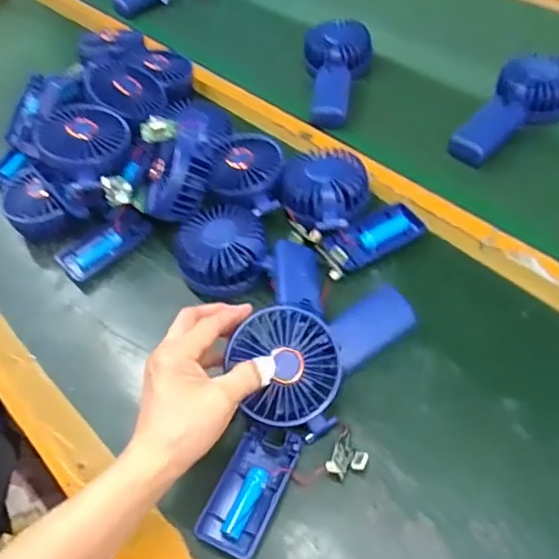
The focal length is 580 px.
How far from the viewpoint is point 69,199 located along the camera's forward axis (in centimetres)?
58.5

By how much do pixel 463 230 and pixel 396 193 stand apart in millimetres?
78

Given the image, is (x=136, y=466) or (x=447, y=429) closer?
(x=136, y=466)

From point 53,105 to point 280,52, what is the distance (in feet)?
1.906

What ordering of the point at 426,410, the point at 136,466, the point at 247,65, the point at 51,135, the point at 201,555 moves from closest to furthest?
the point at 136,466 → the point at 201,555 → the point at 426,410 → the point at 51,135 → the point at 247,65

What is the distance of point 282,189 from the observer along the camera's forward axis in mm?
578

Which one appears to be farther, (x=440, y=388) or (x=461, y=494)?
(x=440, y=388)

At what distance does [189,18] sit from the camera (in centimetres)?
101.3

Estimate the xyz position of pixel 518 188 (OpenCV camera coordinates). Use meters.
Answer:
(0.285, -0.109, 0.692)

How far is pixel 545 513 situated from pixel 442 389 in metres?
0.110

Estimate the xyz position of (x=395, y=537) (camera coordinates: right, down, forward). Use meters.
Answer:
(0.080, 0.177, 0.397)

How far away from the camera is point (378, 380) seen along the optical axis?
0.469 m

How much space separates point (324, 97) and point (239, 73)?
0.426 metres

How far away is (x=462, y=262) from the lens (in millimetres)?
537

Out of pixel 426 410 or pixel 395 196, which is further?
pixel 395 196

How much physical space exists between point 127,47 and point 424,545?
66.8 cm

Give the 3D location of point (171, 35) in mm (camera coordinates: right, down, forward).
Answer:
(-188, -426, 1010)

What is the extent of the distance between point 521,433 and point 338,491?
14.4 cm

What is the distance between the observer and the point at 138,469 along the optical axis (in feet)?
1.171

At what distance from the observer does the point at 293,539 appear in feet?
1.311

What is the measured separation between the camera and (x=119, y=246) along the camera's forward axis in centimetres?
59.2

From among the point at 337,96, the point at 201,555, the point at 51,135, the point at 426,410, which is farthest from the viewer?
the point at 337,96

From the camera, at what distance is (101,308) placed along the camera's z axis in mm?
577
